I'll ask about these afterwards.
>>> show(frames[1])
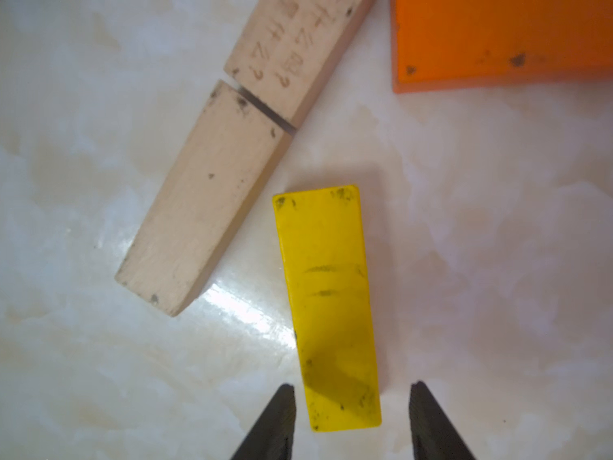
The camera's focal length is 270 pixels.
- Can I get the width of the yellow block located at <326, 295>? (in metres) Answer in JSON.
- {"estimate_m": 0.027}
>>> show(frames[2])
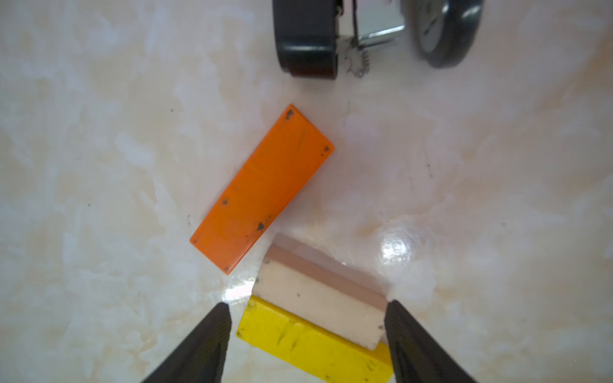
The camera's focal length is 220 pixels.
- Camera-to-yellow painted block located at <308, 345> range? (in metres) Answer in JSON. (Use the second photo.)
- {"estimate_m": 0.121}
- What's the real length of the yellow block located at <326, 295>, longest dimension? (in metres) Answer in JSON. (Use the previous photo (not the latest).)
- {"estimate_m": 0.083}
